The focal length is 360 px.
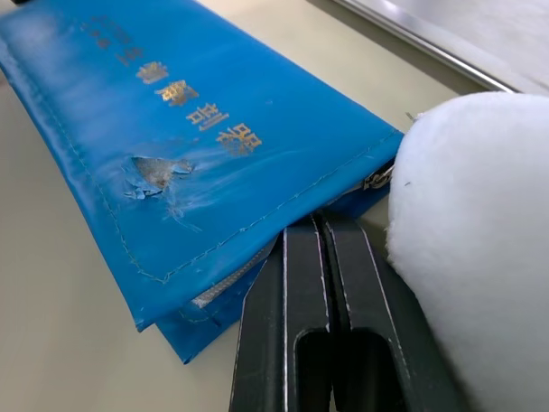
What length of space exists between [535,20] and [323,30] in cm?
9.8

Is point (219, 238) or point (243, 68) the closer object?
point (219, 238)

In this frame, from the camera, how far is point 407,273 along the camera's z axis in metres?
0.066

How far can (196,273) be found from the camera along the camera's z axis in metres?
0.081

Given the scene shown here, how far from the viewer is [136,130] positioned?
4.51 inches

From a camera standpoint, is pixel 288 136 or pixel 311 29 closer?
pixel 288 136

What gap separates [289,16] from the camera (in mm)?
177

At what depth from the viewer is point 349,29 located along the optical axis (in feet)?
0.541

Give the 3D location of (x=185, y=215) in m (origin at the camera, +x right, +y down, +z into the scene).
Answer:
(-0.023, 0.002, 0.091)

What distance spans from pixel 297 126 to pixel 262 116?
0.041 ft

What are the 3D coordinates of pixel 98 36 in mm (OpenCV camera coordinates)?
(-76, -73, 151)

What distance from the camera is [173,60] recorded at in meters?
0.134

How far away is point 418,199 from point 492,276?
0.062 ft

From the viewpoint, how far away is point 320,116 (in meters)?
0.108

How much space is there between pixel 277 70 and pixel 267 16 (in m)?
0.074

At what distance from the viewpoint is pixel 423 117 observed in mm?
86

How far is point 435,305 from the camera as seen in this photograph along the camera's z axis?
0.199 feet

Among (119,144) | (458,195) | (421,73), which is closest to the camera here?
(458,195)

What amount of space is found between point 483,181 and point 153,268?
7.3cm

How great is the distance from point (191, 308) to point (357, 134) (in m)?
0.065

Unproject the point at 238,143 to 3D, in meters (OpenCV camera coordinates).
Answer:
(-0.011, -0.019, 0.105)

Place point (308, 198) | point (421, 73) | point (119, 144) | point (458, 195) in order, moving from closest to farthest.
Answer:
point (458, 195)
point (308, 198)
point (119, 144)
point (421, 73)

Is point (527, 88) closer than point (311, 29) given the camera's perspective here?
Yes
